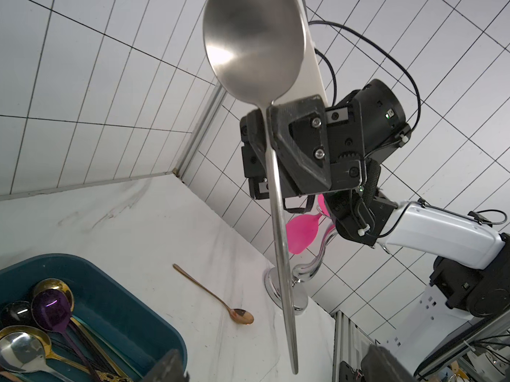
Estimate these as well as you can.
In the photo, does the purple spoon @ (51, 309) appear to the left of the hand?
yes
how far ahead along the gripper direction is the teal storage box @ (133, 329)
I need it in millimetres.
That'd be 198 mm.
From the wrist camera, does the teal storage box @ (133, 329) show up left or right of the gripper?
Confirmed: left.
On which side, left or right, of the fingers is the silver spoon @ (19, 352)?
The silver spoon @ (19, 352)? left.
how far do the fingers have to go forward to get to the purple spoon @ (51, 309)
I need it in millimetres.
Around 171 mm to go.
Along the approach direction, how far must the gripper still advance to reach the silver spoon @ (19, 352)? I need it in millimetres.
118 mm more.
